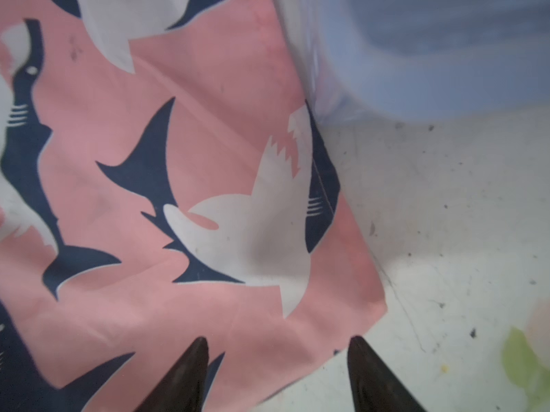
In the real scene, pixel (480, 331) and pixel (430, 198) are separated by 8.2 cm, point to point.
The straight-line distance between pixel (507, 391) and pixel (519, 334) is 3.7 cm.
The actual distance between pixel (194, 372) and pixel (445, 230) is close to 13.6 cm.
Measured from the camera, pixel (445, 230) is 12.5 cm away.
